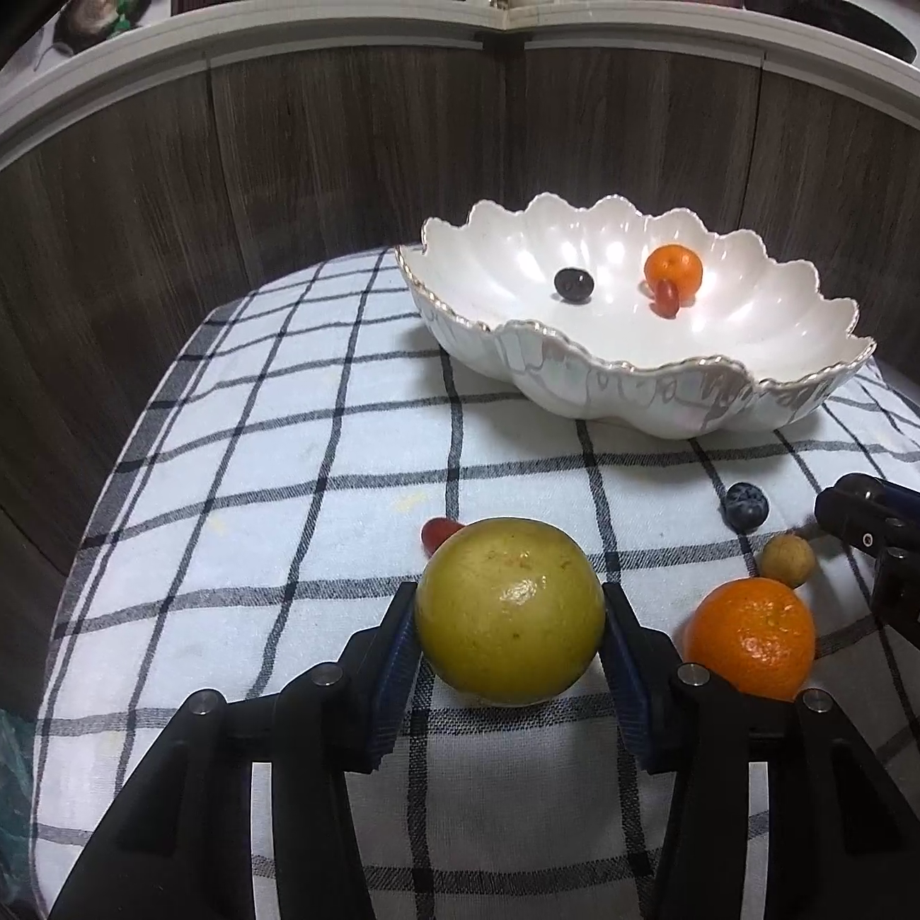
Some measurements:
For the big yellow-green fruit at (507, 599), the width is 4 cm.
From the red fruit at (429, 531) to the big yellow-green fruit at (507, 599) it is 8 cm.
